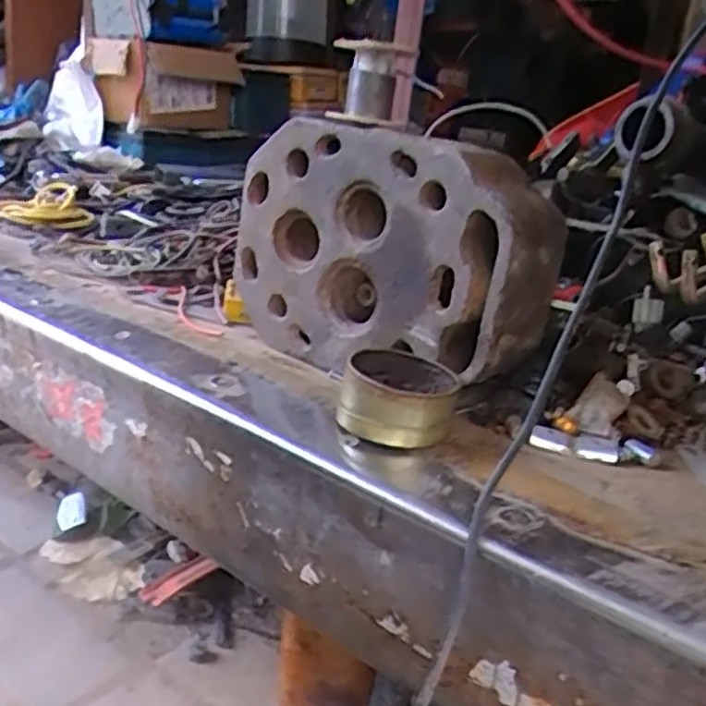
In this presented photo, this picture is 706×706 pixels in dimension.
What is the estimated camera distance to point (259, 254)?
1.712ft

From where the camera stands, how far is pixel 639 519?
1.178 ft

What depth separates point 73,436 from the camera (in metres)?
0.537

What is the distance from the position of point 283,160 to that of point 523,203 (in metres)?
0.165

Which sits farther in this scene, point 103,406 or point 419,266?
point 103,406

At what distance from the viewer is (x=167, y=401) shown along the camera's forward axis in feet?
1.521

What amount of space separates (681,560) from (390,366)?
0.188m

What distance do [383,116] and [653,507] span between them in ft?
0.949

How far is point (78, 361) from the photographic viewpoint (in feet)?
1.678

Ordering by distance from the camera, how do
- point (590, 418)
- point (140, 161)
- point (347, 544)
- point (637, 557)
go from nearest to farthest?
point (637, 557) < point (347, 544) < point (590, 418) < point (140, 161)

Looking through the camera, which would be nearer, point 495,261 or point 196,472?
point 495,261

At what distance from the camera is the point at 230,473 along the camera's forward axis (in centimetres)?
43.9

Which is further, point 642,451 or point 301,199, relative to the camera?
point 301,199

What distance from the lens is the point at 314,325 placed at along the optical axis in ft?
1.646

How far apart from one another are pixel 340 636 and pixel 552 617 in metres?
0.130

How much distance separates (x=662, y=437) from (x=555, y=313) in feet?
0.350

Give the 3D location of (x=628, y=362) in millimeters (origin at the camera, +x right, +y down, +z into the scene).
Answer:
(185, 7, 496)

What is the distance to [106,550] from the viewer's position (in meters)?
0.802

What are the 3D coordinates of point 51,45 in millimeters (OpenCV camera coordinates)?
(-515, -525, 1263)

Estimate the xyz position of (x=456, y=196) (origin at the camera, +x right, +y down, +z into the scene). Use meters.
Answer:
(0.058, -0.089, 0.418)

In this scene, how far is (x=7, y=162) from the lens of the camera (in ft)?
3.133

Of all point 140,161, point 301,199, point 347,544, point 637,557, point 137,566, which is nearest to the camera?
point 637,557

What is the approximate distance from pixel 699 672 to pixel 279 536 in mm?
222
